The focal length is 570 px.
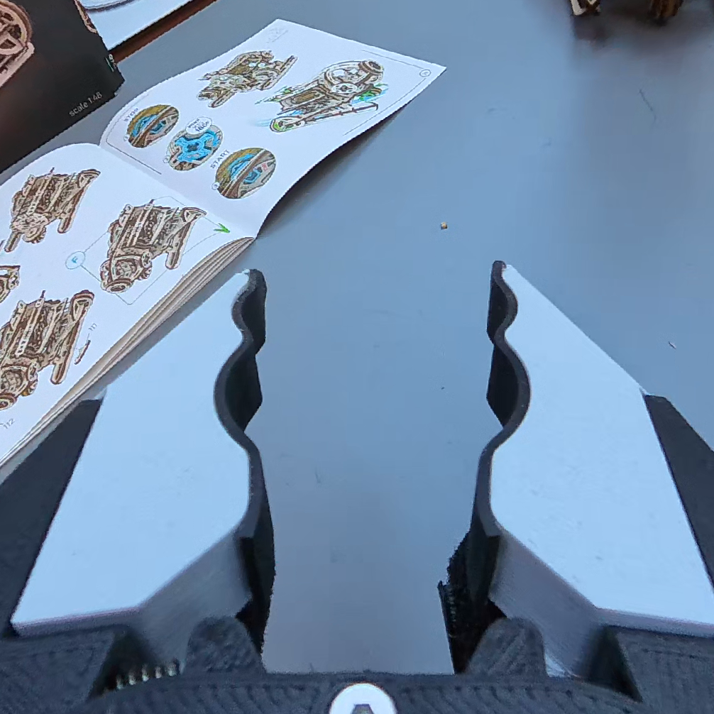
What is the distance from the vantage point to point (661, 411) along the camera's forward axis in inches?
3.44

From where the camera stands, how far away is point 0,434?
23.5 centimetres

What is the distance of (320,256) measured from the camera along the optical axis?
0.253m

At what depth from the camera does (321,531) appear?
0.189 metres

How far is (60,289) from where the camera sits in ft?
0.866

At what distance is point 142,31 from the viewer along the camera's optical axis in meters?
0.408

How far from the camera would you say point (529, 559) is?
0.224 ft

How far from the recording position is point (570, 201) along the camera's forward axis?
241mm

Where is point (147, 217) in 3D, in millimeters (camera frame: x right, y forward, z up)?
(-99, 275, 69)

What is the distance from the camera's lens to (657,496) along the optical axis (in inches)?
2.93
